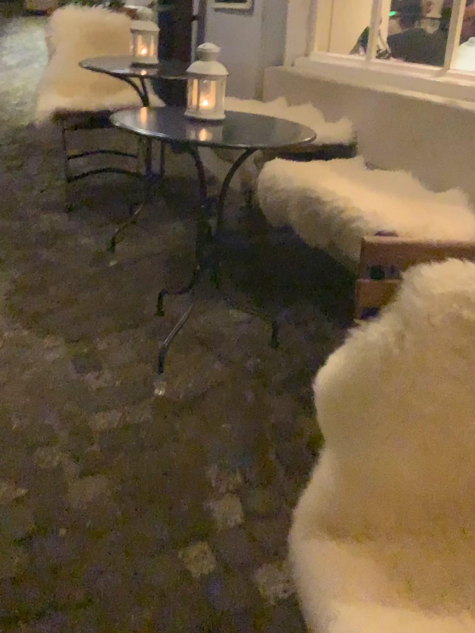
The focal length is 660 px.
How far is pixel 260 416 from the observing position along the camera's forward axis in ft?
6.34

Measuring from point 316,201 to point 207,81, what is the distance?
1.68 feet

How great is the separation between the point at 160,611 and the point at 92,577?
0.17 metres

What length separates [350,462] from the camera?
3.14 feet

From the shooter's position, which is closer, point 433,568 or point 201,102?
point 433,568

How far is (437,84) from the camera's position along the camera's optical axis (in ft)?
7.40

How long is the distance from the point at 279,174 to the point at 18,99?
3261mm

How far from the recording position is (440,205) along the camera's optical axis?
6.28ft

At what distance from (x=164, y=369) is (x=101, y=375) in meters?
0.19

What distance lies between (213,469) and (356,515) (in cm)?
81

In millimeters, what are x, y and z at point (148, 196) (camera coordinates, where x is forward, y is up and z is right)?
(3435, 635, -468)

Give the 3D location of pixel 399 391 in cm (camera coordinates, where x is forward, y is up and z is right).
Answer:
(92, -10, 23)

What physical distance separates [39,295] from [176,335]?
0.60 metres

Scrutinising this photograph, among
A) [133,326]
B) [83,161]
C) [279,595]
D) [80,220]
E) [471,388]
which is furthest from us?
[83,161]

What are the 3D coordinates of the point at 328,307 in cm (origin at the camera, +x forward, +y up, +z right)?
(246, 3, 34)

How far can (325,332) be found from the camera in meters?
2.32

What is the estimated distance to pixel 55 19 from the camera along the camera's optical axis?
3.36 meters

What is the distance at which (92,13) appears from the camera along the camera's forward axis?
3.33m

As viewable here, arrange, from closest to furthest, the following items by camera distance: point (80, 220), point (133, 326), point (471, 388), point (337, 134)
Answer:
point (471, 388) < point (133, 326) < point (337, 134) < point (80, 220)

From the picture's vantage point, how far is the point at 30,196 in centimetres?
335

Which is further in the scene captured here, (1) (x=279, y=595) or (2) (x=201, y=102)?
(2) (x=201, y=102)

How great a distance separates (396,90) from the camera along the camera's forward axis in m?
2.33
